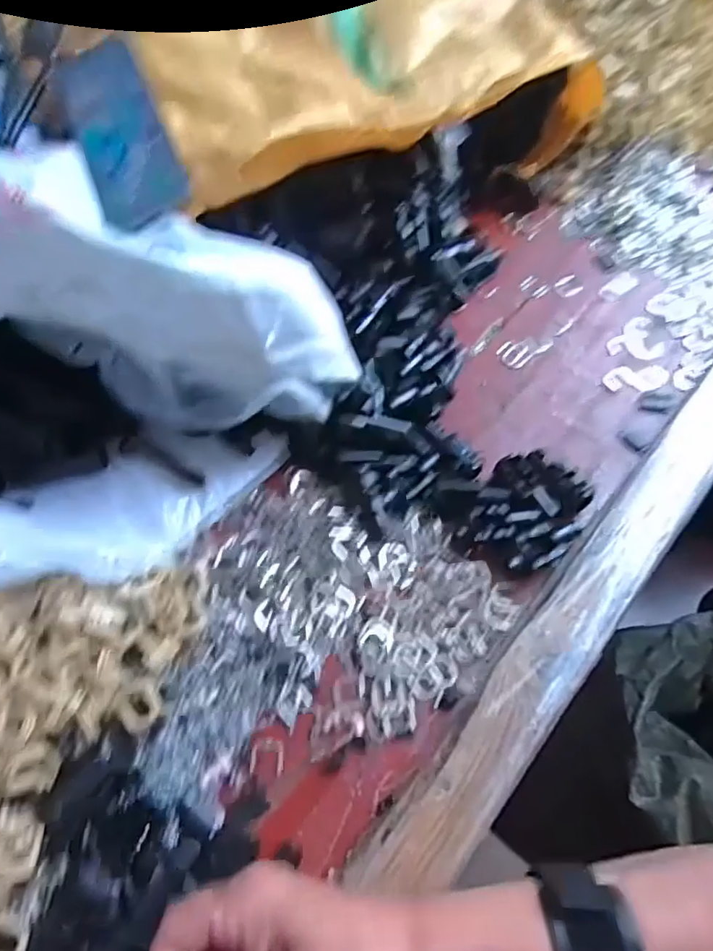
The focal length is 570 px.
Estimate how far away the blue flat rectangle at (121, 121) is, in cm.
45.2
